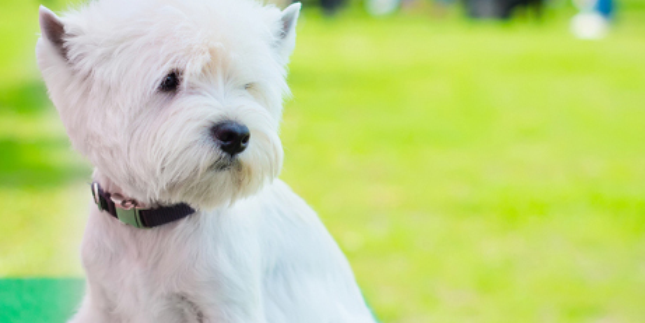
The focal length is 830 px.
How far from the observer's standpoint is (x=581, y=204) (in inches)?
270

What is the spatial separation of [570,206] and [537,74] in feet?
17.4

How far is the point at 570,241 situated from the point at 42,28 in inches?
197

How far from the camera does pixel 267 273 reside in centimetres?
221

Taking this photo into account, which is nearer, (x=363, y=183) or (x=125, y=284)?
(x=125, y=284)

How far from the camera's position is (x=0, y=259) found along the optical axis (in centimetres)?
559

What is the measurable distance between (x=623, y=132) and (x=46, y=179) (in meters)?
6.08

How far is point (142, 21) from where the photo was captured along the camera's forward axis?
6.11ft

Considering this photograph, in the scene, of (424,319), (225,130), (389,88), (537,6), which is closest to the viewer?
(225,130)

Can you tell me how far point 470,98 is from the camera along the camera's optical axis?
1047cm

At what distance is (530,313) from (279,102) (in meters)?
3.42

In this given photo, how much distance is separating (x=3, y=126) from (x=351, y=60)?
5661mm

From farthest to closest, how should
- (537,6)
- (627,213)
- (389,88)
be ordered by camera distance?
(537,6)
(389,88)
(627,213)

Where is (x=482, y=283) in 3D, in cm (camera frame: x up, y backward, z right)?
(-79, -540, 104)

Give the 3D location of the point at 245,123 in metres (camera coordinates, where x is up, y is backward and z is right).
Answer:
(0.08, -1.84, -0.17)

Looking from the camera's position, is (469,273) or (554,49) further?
(554,49)

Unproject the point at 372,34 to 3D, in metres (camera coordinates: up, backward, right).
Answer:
(2.37, -15.49, 0.94)

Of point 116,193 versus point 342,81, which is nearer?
point 116,193

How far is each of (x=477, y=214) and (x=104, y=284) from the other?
4.88 m

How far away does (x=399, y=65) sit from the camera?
41.0 feet

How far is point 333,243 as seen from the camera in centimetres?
241

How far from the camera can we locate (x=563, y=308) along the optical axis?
505cm

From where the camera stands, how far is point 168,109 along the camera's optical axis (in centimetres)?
187
